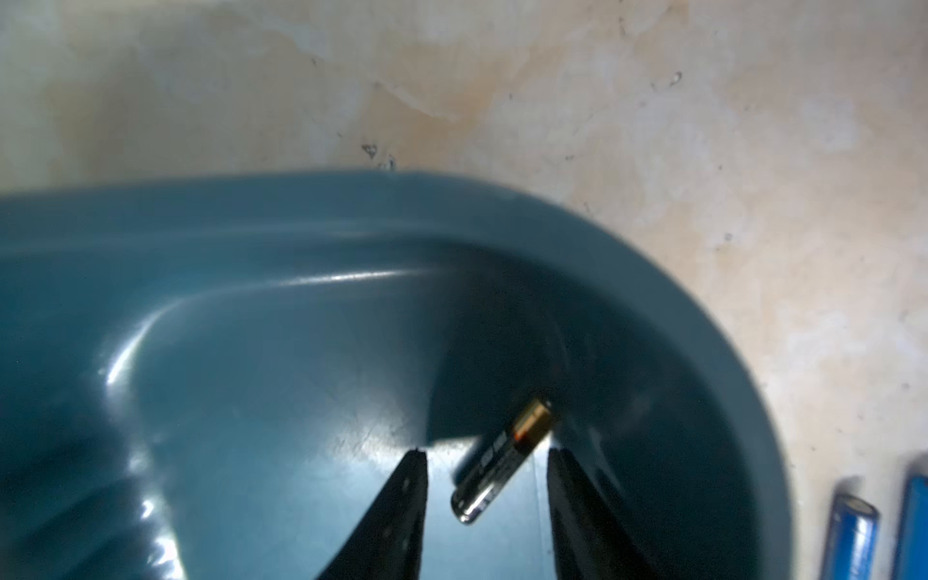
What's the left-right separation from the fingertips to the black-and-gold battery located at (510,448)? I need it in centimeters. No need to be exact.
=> 1 to the right
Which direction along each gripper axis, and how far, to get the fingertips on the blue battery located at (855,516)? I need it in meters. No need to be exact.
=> 0.13 to the right, 0.03 down, 0.01 forward
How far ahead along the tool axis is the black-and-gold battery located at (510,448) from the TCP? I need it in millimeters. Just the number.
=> 9
